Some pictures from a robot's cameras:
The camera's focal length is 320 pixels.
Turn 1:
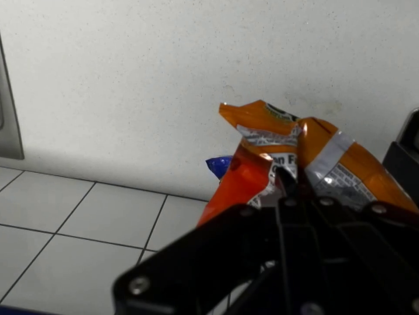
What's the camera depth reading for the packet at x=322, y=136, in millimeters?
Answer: 165
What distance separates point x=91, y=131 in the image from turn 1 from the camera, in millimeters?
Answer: 837
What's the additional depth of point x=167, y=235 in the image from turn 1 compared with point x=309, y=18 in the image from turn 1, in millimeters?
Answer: 133
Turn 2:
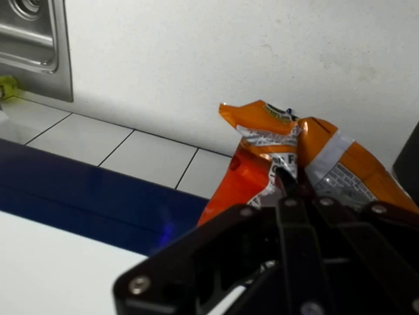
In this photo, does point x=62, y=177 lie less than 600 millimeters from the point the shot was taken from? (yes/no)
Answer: yes
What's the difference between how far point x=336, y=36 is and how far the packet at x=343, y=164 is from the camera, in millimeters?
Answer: 538
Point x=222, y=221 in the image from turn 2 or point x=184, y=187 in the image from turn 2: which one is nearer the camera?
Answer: point x=222, y=221 in the image from turn 2
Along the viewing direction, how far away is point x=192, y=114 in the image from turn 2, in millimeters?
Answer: 903
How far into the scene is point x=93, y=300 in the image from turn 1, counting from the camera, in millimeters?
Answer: 598
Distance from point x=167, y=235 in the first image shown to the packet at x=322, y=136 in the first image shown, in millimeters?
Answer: 645
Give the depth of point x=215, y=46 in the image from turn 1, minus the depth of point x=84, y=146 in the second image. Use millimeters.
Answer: -183
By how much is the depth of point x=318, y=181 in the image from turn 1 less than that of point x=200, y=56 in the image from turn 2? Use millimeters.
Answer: 649
